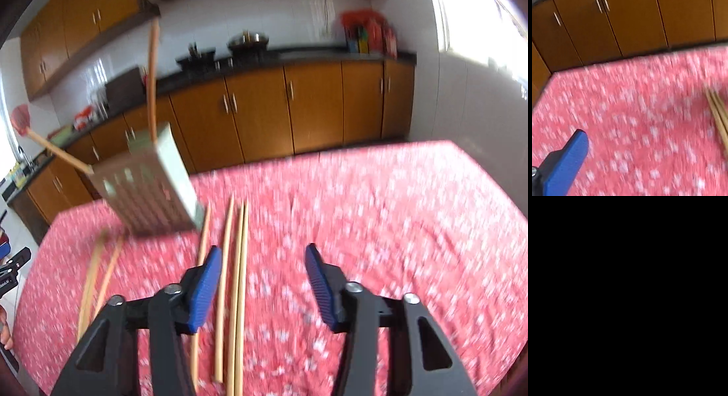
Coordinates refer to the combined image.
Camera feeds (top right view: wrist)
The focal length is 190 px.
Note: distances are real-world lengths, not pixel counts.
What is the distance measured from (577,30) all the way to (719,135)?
144.1 centimetres

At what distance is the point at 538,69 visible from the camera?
1.618m

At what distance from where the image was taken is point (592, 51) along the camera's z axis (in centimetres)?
156.7

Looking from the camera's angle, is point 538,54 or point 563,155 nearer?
point 563,155

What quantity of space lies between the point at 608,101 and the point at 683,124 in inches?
5.70

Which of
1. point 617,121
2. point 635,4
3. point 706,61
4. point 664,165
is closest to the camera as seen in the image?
point 664,165

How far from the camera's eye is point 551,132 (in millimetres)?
336

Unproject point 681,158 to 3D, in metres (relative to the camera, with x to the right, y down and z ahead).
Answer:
(0.062, 0.077, 0.229)

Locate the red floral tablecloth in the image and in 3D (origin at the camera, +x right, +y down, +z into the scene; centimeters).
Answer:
(650, 126), at (3.0, 4.1, 28.0)

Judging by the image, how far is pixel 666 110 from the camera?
0.953 feet

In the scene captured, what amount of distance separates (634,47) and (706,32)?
1.909 feet

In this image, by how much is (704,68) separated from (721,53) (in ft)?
0.183

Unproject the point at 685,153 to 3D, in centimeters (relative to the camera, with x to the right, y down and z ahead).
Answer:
(6.9, 7.1, 23.1)

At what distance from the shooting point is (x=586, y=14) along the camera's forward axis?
1325 mm

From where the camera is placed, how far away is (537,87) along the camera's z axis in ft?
5.210

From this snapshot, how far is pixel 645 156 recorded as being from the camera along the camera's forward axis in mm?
248

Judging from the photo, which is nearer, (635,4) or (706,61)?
(706,61)

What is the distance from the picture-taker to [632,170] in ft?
0.785
